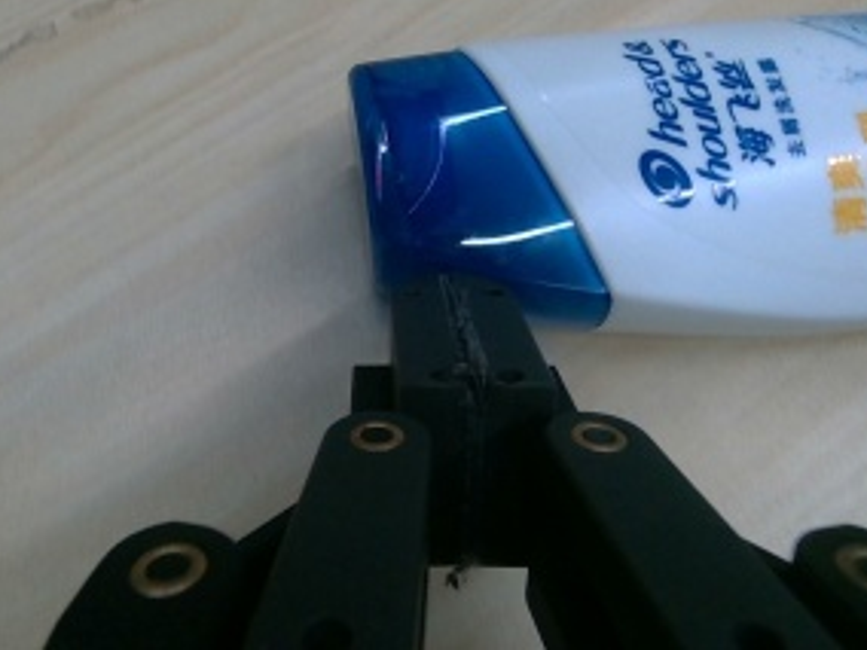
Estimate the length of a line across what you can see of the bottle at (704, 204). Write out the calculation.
Physical size ≈ 5.6 cm
Edges: (690, 28), (715, 332)
Apparent size = √((715 - 690)² + (332 - 28)²) = 305 px
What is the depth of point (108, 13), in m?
0.158
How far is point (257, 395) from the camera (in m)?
0.126
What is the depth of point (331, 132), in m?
0.147
